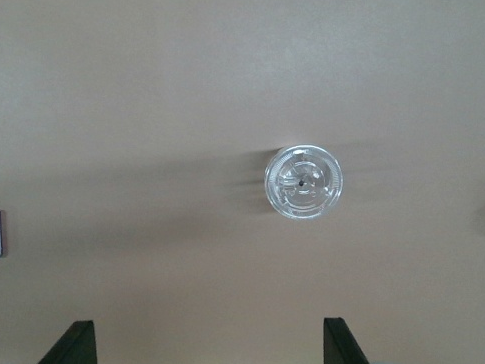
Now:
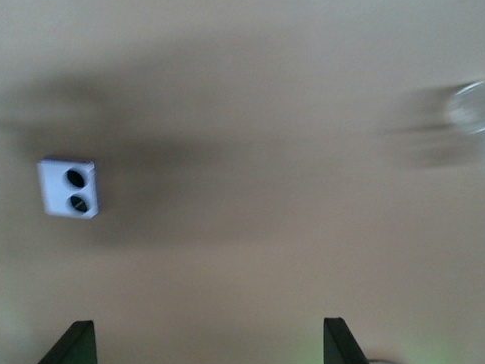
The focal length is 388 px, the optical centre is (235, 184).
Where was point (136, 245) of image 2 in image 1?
[33, 287]
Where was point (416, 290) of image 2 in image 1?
[274, 321]
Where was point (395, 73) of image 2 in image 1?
[228, 141]
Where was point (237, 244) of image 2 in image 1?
[120, 283]
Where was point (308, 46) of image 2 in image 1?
[164, 121]
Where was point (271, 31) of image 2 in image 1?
[137, 111]
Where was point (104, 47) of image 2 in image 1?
[13, 121]
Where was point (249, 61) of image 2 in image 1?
[122, 132]
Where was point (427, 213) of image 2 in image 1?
[270, 250]
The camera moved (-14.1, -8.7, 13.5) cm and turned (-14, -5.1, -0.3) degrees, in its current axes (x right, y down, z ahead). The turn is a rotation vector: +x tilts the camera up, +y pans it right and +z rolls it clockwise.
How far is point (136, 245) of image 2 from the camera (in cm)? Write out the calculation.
Same point in image 1: (33, 287)
Lens distortion: small
With the camera's turn undone = (33, 287) rotated by (14, 5.1, 0.3) degrees = (81, 187)
Parallax in y = 187 - 245 = -58 px
Pixels from centre = 187 - 184 = 3 px
Depth = (focal length * move down - pixels from centre * move ahead) / parallax = (388 * (-8.7) - 3 * 13.5) / (-58) = (-3375.6 - 40.5) / (-58) = -3416.1 / (-58) = 58.9 cm
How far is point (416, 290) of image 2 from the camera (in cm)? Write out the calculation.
Same point in image 1: (274, 321)
Lens distortion: small
With the camera's turn undone = (274, 321) rotated by (14, 5.1, 0.3) degrees = (306, 222)
Parallax in x = 306 - 416 = -110 px
Pixels from centre = 306 - 235 = 71 px
Depth = (focal length * move right - pixels from centre * move ahead) / parallax = (388 * (-14.1) - 71 * 13.5) / (-110) = (-5470.8 - 958.5) / (-110) = -6429.3 / (-110) = 58.4 cm
